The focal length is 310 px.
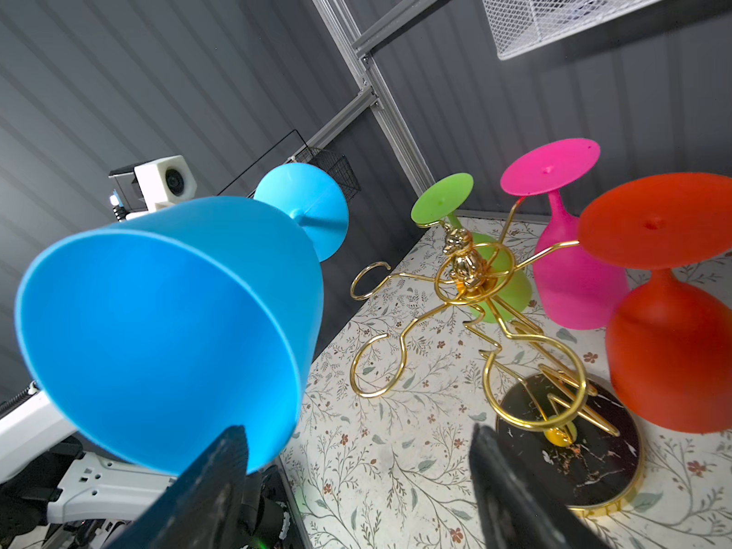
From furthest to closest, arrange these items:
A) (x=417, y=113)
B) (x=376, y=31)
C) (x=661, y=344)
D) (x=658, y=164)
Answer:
(x=417, y=113), (x=376, y=31), (x=658, y=164), (x=661, y=344)

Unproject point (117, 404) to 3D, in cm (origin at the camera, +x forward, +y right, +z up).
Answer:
(10.9, -8.9, -4.4)

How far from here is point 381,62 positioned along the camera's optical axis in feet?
2.374

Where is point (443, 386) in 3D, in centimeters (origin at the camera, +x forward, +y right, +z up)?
(54.4, 13.4, -18.3)

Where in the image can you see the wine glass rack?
(460, 258)

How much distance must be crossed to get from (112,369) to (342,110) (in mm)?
772

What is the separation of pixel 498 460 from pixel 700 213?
187 millimetres

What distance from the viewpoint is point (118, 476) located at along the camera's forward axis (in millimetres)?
425

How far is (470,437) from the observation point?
18.28 inches

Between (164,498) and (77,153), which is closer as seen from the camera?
(164,498)

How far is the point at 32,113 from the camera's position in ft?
1.615

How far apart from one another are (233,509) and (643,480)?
0.449 meters

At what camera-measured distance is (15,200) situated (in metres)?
0.504

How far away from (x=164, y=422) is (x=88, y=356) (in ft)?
0.114

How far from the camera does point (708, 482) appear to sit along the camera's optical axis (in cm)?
31.5

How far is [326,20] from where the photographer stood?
69.4 centimetres

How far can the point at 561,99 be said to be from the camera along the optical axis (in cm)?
50.8
